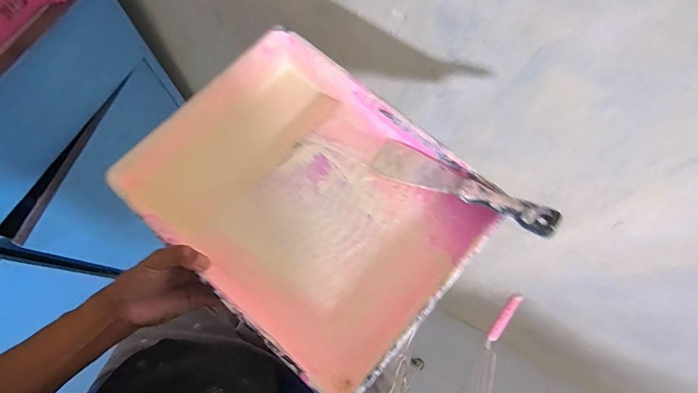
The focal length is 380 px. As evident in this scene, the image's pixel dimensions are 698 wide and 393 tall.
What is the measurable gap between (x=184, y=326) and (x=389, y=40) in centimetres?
52.2

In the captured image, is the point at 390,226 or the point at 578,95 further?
the point at 578,95

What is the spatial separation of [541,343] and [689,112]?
1735mm

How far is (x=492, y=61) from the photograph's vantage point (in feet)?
1.727

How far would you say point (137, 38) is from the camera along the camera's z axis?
0.892 m

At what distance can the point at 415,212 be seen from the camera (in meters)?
0.439

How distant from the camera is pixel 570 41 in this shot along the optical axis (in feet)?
1.467

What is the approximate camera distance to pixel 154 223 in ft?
1.303

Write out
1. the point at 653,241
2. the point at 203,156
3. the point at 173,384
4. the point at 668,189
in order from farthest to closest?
the point at 653,241, the point at 668,189, the point at 203,156, the point at 173,384

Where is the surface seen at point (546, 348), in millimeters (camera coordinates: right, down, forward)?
(953, 736, 1873)

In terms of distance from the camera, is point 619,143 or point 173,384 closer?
point 173,384

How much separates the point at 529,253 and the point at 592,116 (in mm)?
549

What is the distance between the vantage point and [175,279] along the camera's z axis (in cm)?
40.8

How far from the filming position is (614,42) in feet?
1.400

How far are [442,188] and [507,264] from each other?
2.723ft

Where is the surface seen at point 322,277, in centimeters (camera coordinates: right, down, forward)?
(-3.0, 8.8, 41.5)

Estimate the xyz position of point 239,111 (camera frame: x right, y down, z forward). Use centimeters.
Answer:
(-13.6, -10.5, 47.4)

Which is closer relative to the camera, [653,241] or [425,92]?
[425,92]

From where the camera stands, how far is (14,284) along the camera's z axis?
79.0 centimetres

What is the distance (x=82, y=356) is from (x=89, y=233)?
64.3 cm

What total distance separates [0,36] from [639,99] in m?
0.957

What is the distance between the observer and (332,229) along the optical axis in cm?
43.7

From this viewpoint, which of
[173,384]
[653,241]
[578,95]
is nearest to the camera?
[173,384]
